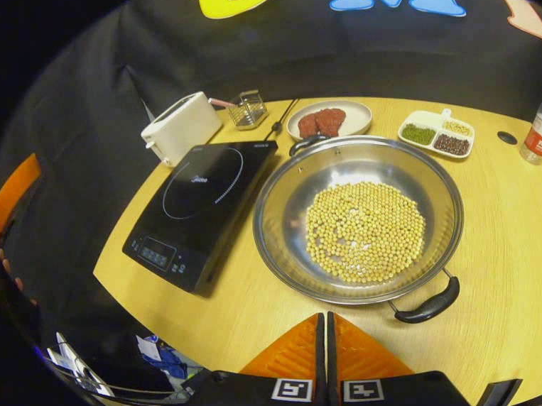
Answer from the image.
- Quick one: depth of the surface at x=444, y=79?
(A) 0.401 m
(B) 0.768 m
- A
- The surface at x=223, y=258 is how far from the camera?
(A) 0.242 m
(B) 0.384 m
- B
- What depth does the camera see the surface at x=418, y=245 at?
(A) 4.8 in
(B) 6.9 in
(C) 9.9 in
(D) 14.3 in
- C
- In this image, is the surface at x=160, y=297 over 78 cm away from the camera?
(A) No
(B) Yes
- A
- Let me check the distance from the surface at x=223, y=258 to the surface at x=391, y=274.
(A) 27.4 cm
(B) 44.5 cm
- A
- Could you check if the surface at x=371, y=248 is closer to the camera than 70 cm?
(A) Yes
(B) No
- A
